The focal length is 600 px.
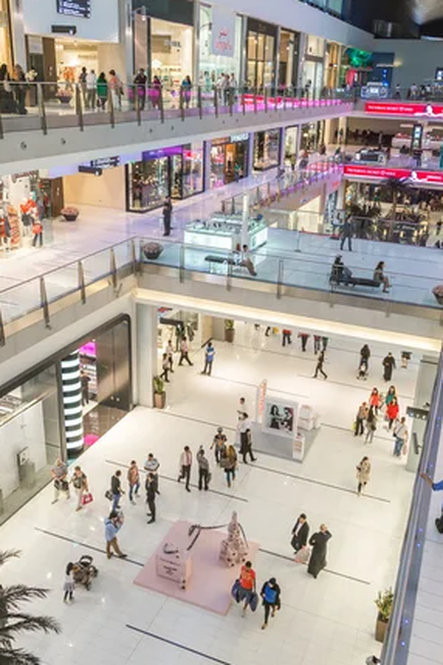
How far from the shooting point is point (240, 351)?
20.4m

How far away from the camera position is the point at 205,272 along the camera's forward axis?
14355 millimetres

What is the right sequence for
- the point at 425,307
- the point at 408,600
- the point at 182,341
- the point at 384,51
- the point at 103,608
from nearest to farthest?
the point at 408,600 < the point at 103,608 < the point at 425,307 < the point at 182,341 < the point at 384,51

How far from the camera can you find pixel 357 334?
44.3 ft

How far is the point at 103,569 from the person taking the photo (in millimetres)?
11224

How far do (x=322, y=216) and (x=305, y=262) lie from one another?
4.96 m

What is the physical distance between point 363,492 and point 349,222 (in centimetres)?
736

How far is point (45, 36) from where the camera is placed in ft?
50.2

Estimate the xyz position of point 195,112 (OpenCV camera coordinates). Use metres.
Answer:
(-0.73, -6.28, 16.90)

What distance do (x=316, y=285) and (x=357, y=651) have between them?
720 cm

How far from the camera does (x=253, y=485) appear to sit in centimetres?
1366

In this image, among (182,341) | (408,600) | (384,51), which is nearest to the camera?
(408,600)

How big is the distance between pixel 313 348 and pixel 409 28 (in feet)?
132

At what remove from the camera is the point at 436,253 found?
50.5ft

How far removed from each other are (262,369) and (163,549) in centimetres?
896

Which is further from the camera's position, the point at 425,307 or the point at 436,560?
the point at 425,307

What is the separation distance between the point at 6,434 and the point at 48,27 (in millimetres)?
9993

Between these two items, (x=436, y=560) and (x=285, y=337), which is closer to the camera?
(x=436, y=560)

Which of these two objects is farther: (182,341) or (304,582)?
(182,341)

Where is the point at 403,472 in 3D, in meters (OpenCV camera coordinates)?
(4.29, 3.27, 14.22)

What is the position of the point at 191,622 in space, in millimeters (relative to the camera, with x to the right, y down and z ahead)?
(-485, 4736, 10188)

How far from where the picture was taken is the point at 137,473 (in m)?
12.8

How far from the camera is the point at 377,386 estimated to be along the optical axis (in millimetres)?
18366
